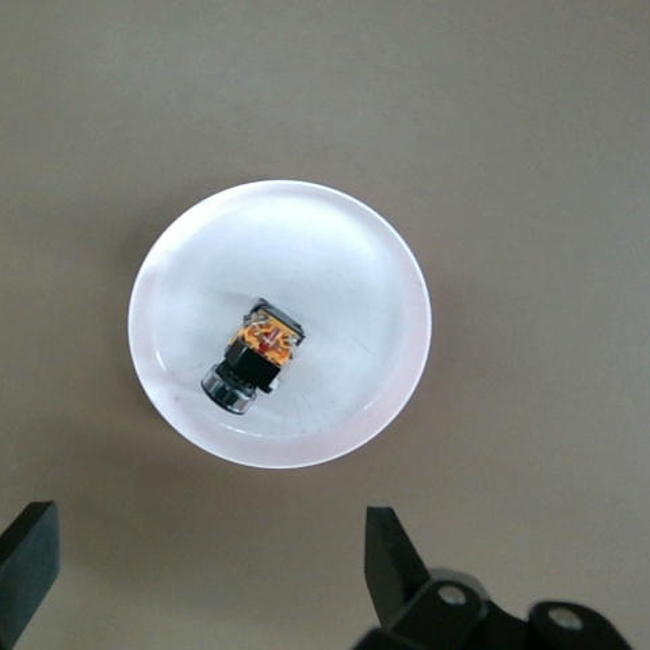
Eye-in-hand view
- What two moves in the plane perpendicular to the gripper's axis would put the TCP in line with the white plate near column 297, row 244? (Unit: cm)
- Right 4.0 cm, up 9.1 cm.
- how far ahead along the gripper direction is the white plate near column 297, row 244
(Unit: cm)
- 16.6 cm.
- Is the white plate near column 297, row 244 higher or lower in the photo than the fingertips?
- Higher.
